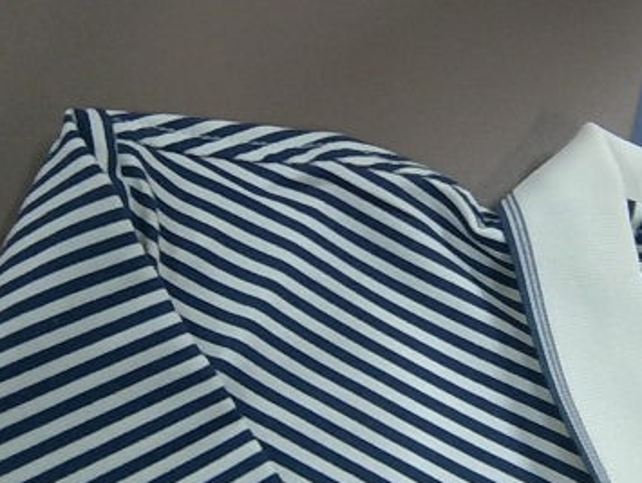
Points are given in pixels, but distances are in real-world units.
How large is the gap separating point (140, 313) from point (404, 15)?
12.8 centimetres

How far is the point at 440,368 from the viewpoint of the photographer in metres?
0.24

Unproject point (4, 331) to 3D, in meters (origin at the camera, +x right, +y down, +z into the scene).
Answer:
(-0.080, 0.023, 0.213)

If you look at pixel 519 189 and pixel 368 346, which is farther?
pixel 519 189

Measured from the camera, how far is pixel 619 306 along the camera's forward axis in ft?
0.83

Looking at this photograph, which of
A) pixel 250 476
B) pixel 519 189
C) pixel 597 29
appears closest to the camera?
pixel 250 476

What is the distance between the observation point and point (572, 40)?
11.18 inches

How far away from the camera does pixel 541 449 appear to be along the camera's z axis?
241 mm

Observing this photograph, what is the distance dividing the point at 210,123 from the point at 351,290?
0.208 feet

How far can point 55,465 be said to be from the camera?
20.7 centimetres

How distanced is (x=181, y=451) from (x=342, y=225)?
0.255ft

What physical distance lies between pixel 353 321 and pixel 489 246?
4.9 centimetres

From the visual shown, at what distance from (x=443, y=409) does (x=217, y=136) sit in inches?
4.00

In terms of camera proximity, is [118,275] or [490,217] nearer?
[118,275]

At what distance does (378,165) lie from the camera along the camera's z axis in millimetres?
250

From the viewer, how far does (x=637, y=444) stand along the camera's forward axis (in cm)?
24.2

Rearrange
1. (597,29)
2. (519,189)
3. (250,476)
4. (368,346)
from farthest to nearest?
(597,29), (519,189), (368,346), (250,476)

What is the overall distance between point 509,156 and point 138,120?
0.12 meters

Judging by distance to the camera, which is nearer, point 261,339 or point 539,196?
point 261,339

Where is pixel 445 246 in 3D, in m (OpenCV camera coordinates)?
(0.037, 0.002, 0.250)

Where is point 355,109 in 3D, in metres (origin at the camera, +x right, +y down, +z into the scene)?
(0.011, -0.041, 0.257)

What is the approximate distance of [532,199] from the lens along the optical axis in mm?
258

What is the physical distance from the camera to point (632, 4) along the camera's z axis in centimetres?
29.5
